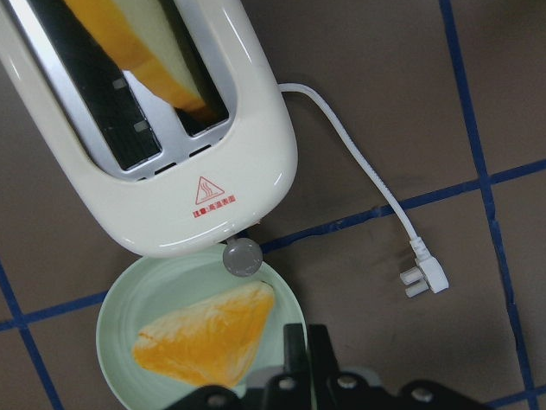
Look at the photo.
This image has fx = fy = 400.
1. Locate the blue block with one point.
I can't find the blue block in this picture.
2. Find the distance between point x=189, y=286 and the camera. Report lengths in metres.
0.385m.
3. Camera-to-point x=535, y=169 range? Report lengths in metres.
0.377m.
